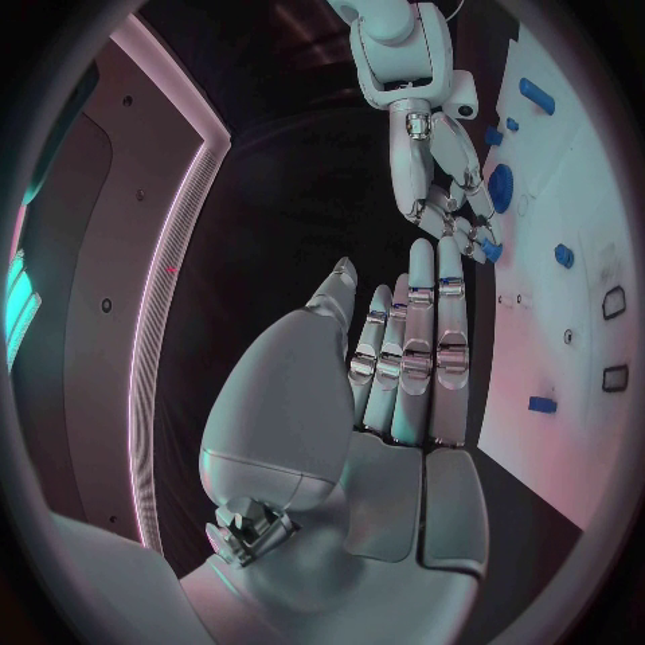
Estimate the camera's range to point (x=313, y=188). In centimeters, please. The camera is 70 cm from point (x=313, y=188).
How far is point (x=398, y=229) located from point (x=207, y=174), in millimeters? Around 1319 mm, point to point.
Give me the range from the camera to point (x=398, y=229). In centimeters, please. About 56 cm.
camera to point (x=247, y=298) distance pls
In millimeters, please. Roughly 704 mm from the viewpoint.
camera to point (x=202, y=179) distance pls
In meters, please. 0.97 m.
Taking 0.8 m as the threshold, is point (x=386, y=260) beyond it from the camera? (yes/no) No
